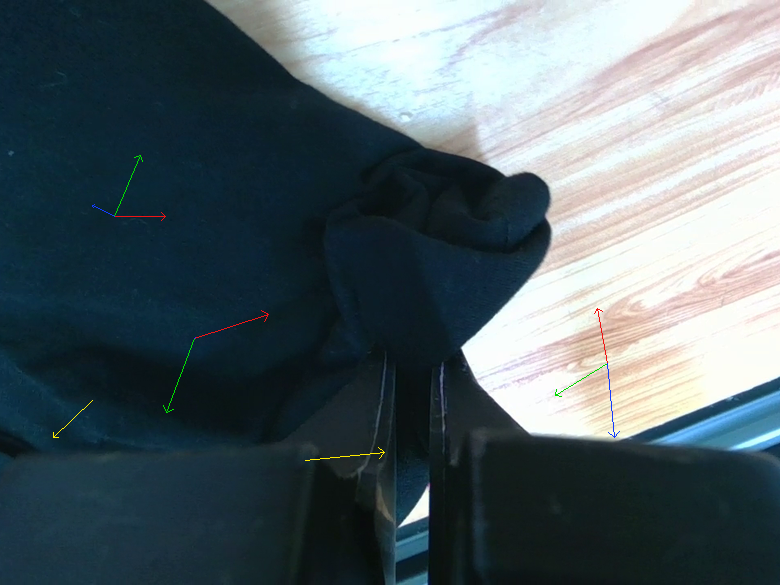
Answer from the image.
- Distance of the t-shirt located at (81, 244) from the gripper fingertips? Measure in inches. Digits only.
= 3.6
